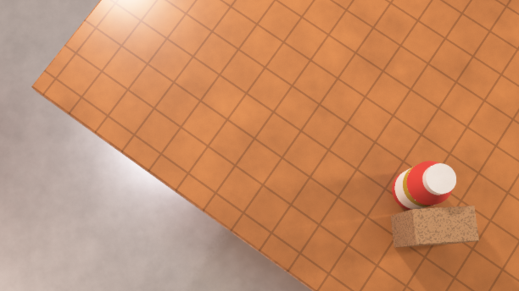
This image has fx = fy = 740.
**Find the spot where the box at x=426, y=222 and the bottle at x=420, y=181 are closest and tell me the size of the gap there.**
~0.2 inches

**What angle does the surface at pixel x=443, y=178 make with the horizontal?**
~0°

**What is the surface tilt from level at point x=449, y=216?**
~0°

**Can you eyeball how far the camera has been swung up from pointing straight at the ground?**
~10°

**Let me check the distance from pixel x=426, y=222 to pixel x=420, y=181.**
~1.6 inches

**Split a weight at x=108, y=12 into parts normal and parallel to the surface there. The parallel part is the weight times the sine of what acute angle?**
~0°

